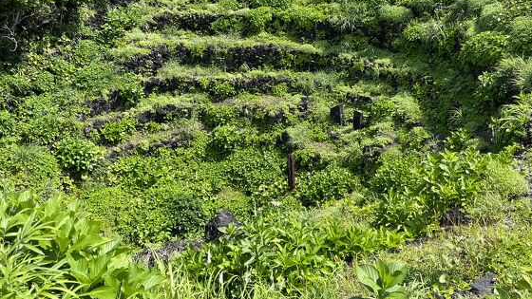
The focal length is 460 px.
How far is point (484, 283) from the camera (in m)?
3.662
